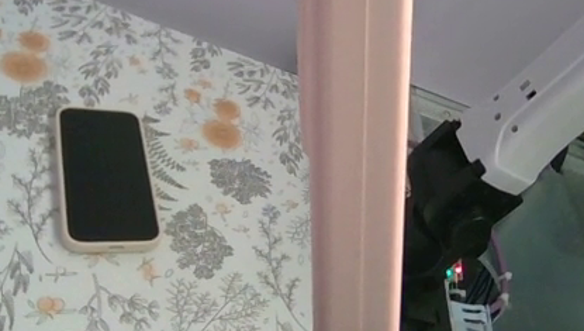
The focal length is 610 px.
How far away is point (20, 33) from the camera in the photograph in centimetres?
60.0

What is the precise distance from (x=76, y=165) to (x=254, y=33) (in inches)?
13.59

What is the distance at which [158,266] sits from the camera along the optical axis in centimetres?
48.0

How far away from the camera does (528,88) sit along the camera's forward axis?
0.460 m

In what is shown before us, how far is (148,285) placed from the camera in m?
0.466

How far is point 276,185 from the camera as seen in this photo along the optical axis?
0.596m

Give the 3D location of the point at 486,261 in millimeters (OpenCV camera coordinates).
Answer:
(199, 98, 624)

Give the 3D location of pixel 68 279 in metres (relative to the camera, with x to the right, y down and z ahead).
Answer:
(-0.162, 0.082, 0.443)

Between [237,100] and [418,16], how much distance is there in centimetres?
26.1

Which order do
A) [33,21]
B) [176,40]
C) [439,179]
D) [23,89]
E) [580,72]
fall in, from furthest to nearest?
[176,40] > [33,21] > [23,89] > [439,179] > [580,72]

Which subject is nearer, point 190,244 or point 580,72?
point 580,72

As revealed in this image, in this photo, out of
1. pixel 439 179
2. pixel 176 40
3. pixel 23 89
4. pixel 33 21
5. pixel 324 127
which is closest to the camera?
pixel 324 127

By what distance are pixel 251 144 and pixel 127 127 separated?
0.129 meters

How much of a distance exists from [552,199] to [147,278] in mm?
532

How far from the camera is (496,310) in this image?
58.3 centimetres

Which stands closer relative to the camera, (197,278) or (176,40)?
(197,278)

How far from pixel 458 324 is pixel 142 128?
34.4 cm

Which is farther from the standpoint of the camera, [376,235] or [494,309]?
[494,309]

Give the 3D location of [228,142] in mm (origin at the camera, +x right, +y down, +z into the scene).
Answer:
(-63, -23, 609)

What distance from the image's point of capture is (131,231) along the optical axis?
0.478m

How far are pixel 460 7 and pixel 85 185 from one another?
0.496 m

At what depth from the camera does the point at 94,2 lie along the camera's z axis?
68.4 cm

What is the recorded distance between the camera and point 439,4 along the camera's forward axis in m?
0.741
